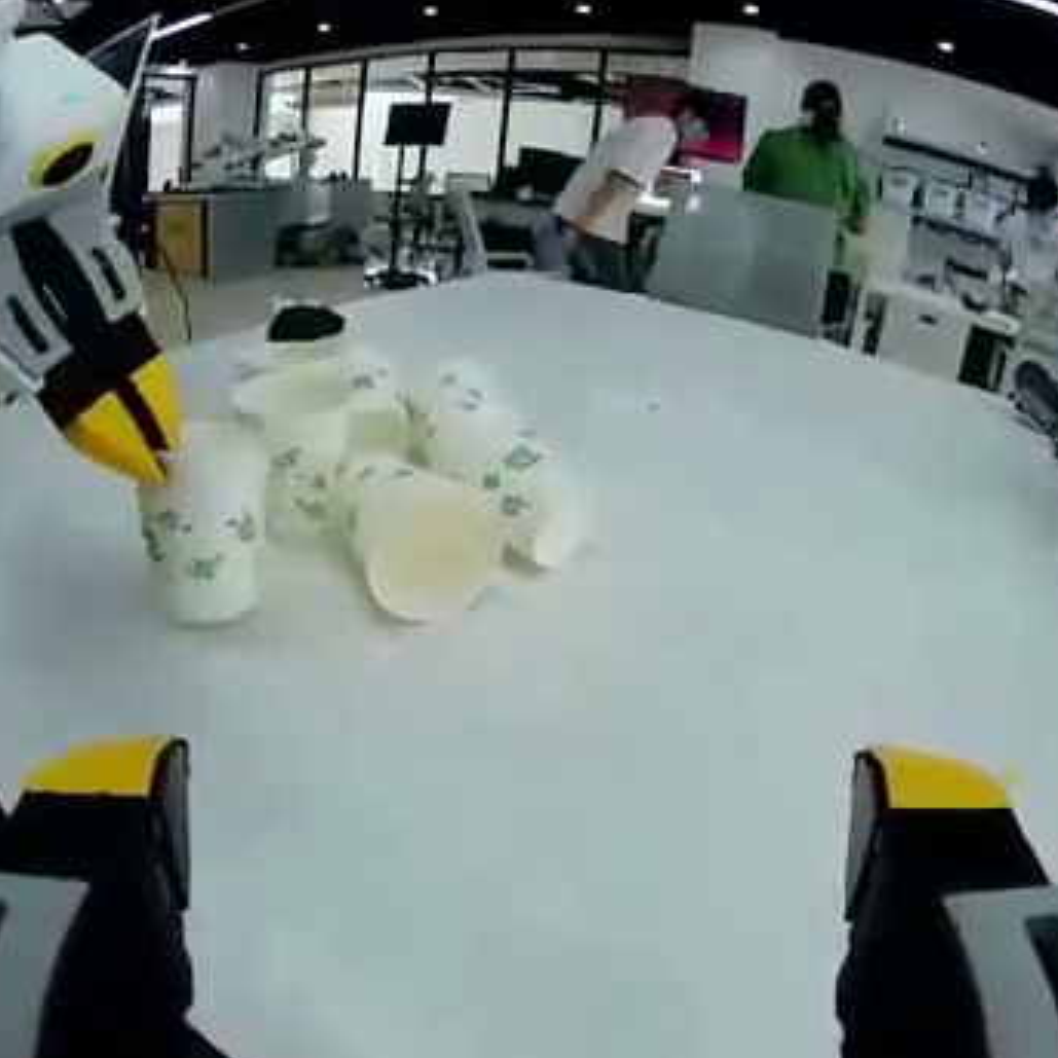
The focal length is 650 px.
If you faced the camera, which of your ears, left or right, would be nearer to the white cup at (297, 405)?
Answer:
Right.
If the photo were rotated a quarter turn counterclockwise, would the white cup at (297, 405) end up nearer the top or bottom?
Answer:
Bottom.
